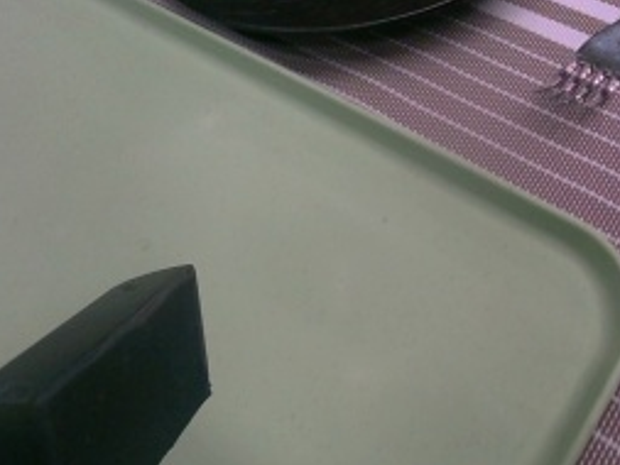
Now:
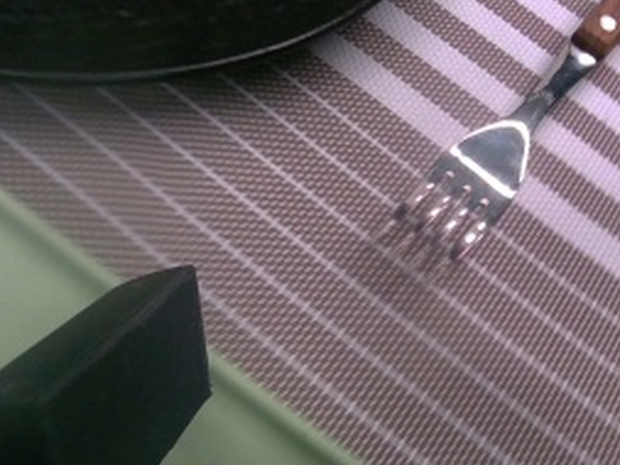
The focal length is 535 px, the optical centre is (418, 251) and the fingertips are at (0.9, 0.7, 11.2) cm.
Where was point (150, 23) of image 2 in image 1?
out of view
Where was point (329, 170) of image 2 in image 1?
[500, 71]
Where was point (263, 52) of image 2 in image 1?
[442, 4]
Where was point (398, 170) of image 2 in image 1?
[546, 66]
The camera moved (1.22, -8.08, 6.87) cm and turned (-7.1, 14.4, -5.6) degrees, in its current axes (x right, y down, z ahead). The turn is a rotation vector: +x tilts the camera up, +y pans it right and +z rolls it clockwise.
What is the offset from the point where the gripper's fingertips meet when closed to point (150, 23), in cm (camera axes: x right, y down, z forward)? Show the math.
Same point in image 1: out of view, so can't triangulate
Depth by eye ≈ 13.9 cm
Right of the camera = (x - centre x) * depth / focal length = (150 - 418) * 13.9 / 535 = -7.0 cm
Down from the camera = (y - centre y) * depth / focal length = (23 - 251) * 13.9 / 535 = -5.9 cm
From the fingertips = (right, down, depth) - fingertips = (-7.0, -5.9, 13.9) - (0.9, 0.7, 11.2) = (-7.9, -6.6, 2.7) cm
Between the fingers? no
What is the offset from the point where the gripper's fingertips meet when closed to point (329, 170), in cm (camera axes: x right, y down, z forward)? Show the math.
Same point in image 1: (500, 71)
Lens distortion: small
Without the rotation = (500, 71) rotated by (7.1, -14.4, 5.6) degrees = (387, -1)
Parallax in y = -1 - 170 = -171 px
Pixels from centre = -1 - 251 = -252 px
Depth = (focal length * move down - pixels from centre * move ahead) / parallax = (535 * (-8.08) - (-252) * 6.87) / (-171) = (-4322.8 - (-1731.24)) / (-171) = -2591.56 / (-171) = 15.2 cm
Right of the camera = (x - centre x) * depth / focal length = (329 - 418) * 15.2 / 535 = -2.5 cm
Down from the camera = (y - centre y) * depth / focal length = (170 - 251) * 15.2 / 535 = -2.3 cm
From the fingertips = (right, down, depth) - fingertips = (-2.5, -2.3, 15.2) - (0.9, 0.7, 11.2) = (-3.4, -3.0, 4.0) cm
Between the fingers? no
